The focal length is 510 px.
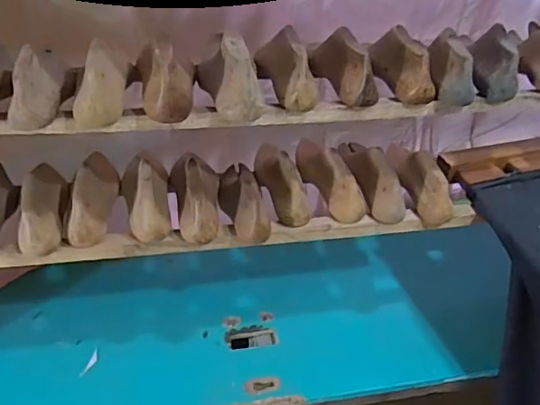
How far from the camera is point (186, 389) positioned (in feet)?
2.793

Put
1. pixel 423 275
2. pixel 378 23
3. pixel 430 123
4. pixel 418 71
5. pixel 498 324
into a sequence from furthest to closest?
pixel 430 123
pixel 378 23
pixel 423 275
pixel 498 324
pixel 418 71

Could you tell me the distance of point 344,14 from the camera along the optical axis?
3.522 ft

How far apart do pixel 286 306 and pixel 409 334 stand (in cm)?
23.2

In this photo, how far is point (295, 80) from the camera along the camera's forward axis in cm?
65.7

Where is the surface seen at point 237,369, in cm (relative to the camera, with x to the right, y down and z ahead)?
(-5.7, 28.6, 87.7)

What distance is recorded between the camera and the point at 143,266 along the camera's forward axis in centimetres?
103.8

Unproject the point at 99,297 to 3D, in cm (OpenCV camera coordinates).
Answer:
(-32.6, 18.2, 97.7)

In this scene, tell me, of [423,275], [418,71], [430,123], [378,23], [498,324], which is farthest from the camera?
[430,123]

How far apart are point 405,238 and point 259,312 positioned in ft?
1.065

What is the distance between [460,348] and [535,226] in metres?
0.282

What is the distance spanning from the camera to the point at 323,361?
2.926ft

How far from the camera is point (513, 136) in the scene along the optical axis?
1323 millimetres

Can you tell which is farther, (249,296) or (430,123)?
(430,123)

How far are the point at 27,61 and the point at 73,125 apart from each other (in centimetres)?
8.8

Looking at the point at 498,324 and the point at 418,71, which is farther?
the point at 498,324

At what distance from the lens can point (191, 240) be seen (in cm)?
74.4

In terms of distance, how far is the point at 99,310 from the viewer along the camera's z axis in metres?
0.952

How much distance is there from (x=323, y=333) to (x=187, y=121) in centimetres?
49.2

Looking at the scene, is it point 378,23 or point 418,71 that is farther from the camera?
point 378,23

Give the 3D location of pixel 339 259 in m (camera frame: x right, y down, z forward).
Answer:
(0.144, 0.117, 1.061)

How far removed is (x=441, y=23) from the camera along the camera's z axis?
1169 mm

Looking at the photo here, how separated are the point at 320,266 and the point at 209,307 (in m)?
0.244
